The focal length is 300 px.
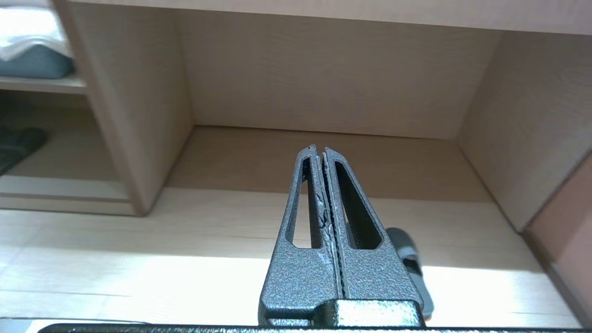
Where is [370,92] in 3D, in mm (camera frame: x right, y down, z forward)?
(293, -302, 1202)

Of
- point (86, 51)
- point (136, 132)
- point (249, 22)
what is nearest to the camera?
point (86, 51)

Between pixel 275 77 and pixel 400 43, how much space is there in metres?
0.479

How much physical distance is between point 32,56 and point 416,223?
1086 mm

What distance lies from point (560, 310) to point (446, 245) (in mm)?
297

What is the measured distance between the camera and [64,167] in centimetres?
96.4

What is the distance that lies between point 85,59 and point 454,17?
0.731 meters

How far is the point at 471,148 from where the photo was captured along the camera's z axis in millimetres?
1195

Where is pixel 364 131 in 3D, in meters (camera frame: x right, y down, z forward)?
(0.293, -0.159, 1.313)

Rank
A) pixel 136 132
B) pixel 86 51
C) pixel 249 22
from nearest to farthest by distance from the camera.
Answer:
pixel 86 51
pixel 136 132
pixel 249 22

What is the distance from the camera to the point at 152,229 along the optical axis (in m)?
0.888

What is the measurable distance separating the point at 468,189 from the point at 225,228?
87.2 cm

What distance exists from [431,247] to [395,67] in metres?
0.668

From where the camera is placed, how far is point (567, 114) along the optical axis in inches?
31.06

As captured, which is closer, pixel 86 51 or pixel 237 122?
pixel 86 51

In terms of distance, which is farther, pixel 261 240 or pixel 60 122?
pixel 60 122

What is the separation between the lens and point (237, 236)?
887mm

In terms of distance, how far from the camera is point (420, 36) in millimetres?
1064

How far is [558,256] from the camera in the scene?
0.814 meters

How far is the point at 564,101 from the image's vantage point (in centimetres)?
80.0

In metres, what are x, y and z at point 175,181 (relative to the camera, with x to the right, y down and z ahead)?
(-0.425, 0.048, 1.047)

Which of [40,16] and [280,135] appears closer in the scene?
[40,16]

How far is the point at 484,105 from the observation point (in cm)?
112.8
